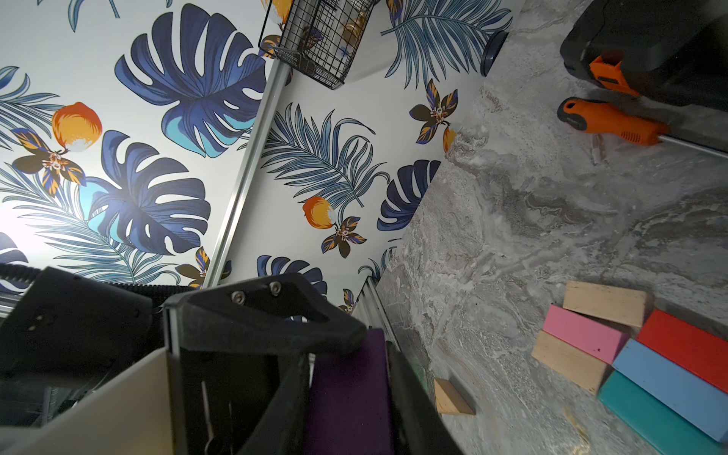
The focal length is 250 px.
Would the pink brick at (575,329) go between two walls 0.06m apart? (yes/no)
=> Yes.
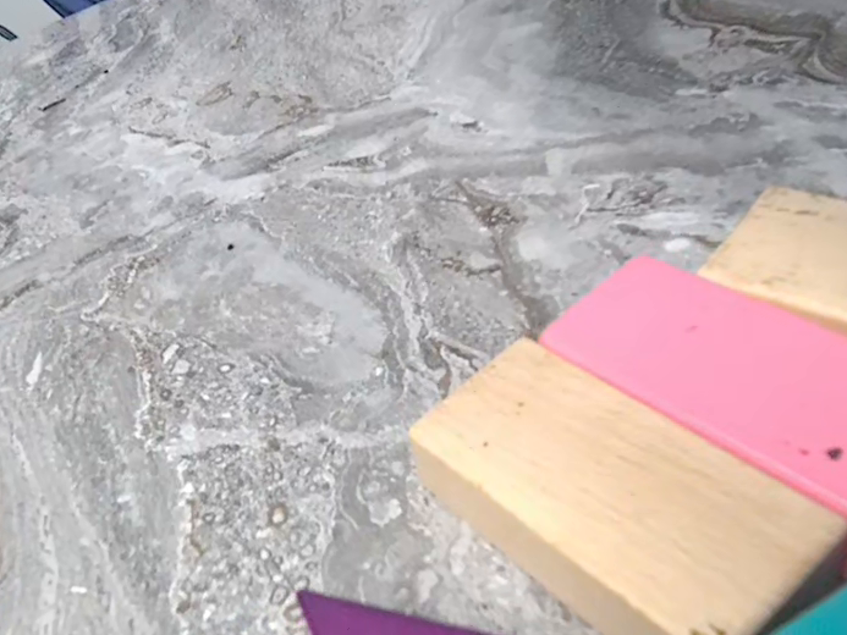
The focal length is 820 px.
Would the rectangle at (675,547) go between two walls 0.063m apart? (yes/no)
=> Yes.
